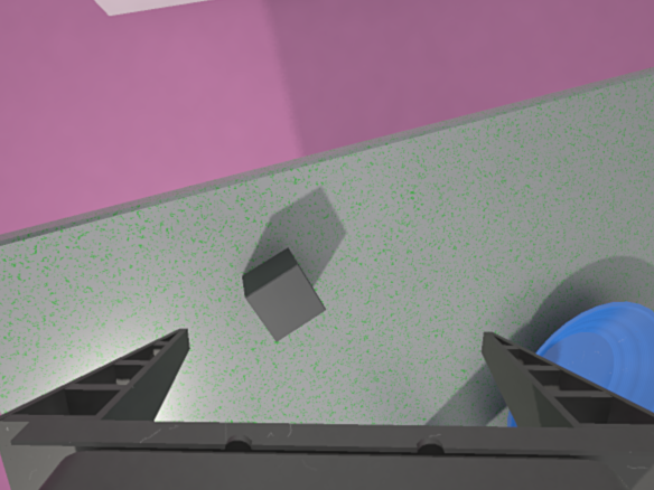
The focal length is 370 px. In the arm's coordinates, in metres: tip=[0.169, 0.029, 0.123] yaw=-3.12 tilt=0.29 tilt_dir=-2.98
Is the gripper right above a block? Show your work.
Block: at (281, 294)
Where the gripper would land: (297, 272)
Error right in the picture ≈ -0.008 m
Error up in the picture ≈ -0.011 m
Picture right, in the arm's axes = (cos(yaw), sin(yaw)) = (cos(-3.12), sin(-3.12)) = (-1.000, -0.022)
Picture up, in the arm's axes = (-sin(yaw), cos(yaw)) = (0.022, -1.000)
Move = error right × picture right + error up × picture up = -0.008 × (-1.000, -0.022) + (-0.011) × (0.022, -1.000) = (0.008, 0.011) m
Target = tip + move = (0.169, 0.029) + (0.008, 0.011) = (0.177, 0.040) m
Length of the move = √(0.008² + 0.011²) = 0.014 m
Lined up (within 0.02 m)? 0.014 < 0.02, so yes
